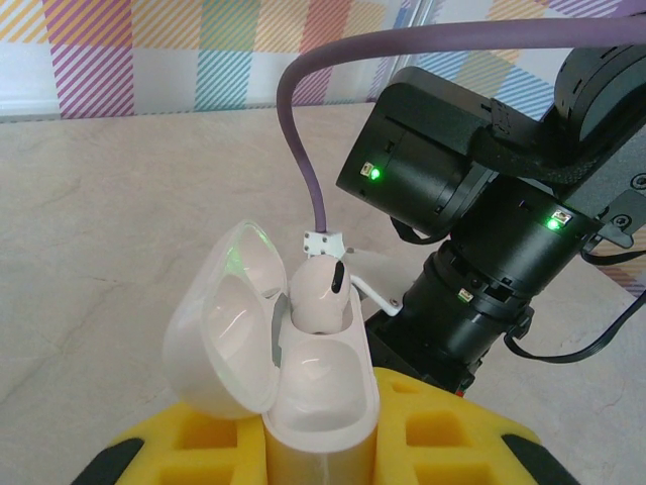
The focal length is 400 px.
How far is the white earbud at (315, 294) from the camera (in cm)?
9.5
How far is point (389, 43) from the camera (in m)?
0.12
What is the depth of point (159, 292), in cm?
33.1
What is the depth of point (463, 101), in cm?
18.2
